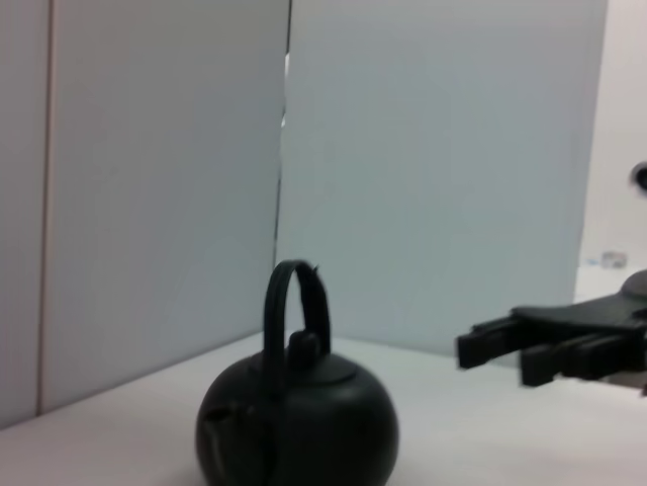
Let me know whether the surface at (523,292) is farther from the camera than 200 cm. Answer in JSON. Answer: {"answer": false}
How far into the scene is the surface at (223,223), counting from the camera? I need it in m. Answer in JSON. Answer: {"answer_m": 0.746}
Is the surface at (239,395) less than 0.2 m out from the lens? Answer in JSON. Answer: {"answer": false}
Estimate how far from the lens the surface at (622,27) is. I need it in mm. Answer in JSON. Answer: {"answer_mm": 2303}
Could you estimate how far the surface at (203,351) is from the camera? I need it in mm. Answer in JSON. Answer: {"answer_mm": 738}
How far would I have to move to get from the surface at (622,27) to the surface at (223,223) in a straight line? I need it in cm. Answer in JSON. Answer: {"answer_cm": 214.2}
